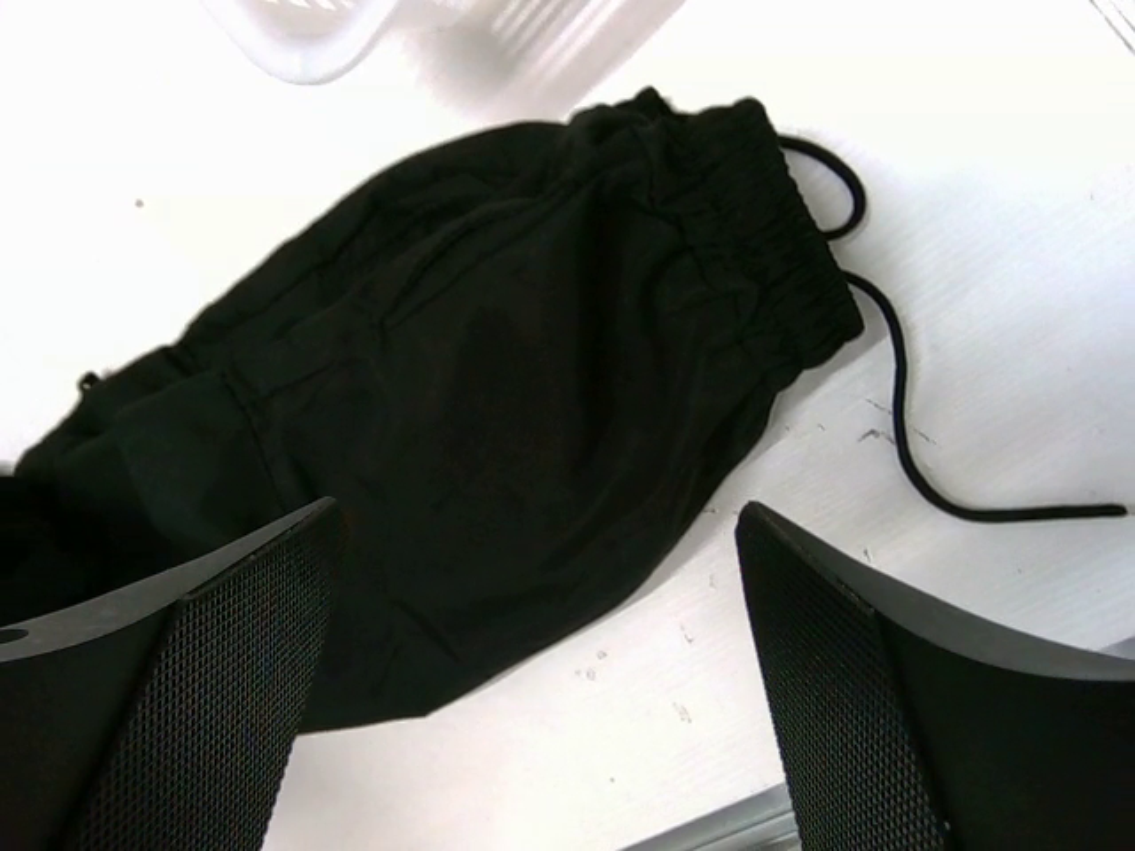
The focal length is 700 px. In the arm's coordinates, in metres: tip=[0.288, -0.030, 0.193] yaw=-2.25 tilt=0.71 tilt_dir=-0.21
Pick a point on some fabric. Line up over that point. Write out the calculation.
Fabric: pixel (529, 344)
Spot straight below the gripper: (679, 393)
Gap right in the picture: about -0.058 m
Gap up in the picture: about 0.018 m
Picture right, in the arm's axes = (cos(yaw), sin(yaw)) = (cos(-2.25), sin(-2.25)) = (-0.628, -0.778)
Picture up, in the arm's axes = (-sin(yaw), cos(yaw)) = (0.778, -0.628)
Move = gap right * picture right + gap up * picture up = -0.058 * (-0.628, -0.778) + 0.018 * (0.778, -0.628) = (0.050, 0.034) m
Target = tip + move = (0.288, -0.030) + (0.050, 0.034) = (0.338, 0.004) m
Length of the move = sqrt(0.050^2 + 0.034^2) = 0.060 m
Already lined up (within 0.02 m)? 0.060 >= 0.02, so no
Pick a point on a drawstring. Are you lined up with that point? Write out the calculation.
Drawstring: pixel (1041, 513)
Spot straight below the gripper: (679, 393)
Gap right in the picture: about 0.141 m
Gap up in the picture: about -0.048 m
Picture right, in the arm's axes = (cos(yaw), sin(yaw)) = (cos(-2.25), sin(-2.25)) = (-0.628, -0.778)
Picture up, in the arm's axes = (-sin(yaw), cos(yaw)) = (0.778, -0.628)
Move = gap right * picture right + gap up * picture up = 0.141 * (-0.628, -0.778) + (-0.048) * (0.778, -0.628) = (-0.126, -0.080) m
Target = tip + move = (0.288, -0.030) + (-0.126, -0.080) = (0.162, -0.110) m
Length of the move = sqrt((-0.126)^2 + (-0.080)^2) = 0.149 m
Lined up (within 0.02 m)? 0.149 >= 0.02, so no
